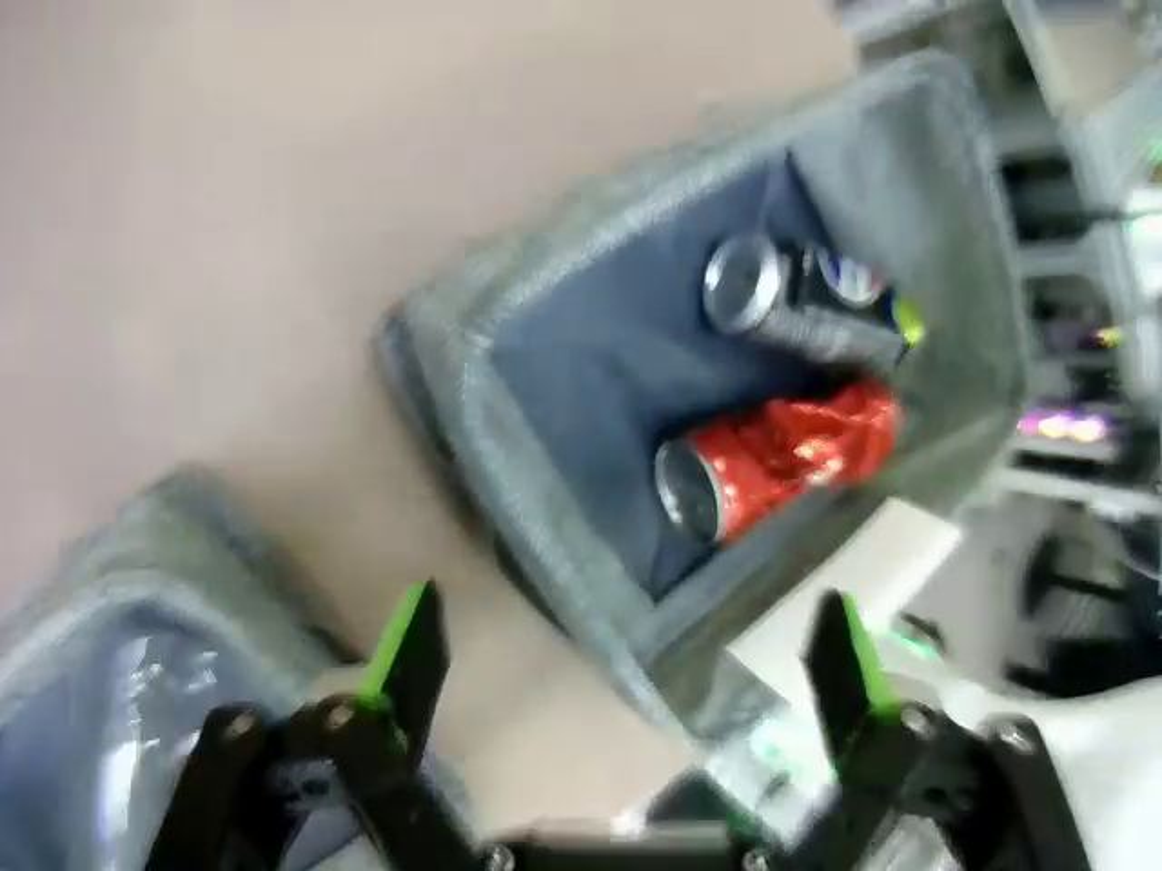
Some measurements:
Q1. open gripper how much for the red can near (745, 463)?
A: 4.6 cm
B: 2.8 cm
A1. A

